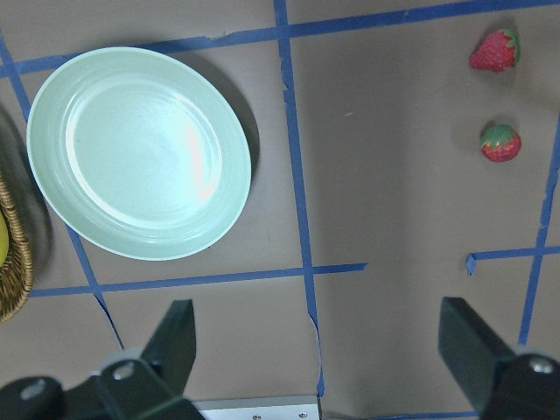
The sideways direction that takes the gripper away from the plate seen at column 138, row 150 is right.
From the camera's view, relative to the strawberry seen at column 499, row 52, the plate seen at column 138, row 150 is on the left.
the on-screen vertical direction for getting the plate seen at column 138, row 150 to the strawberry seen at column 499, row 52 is up
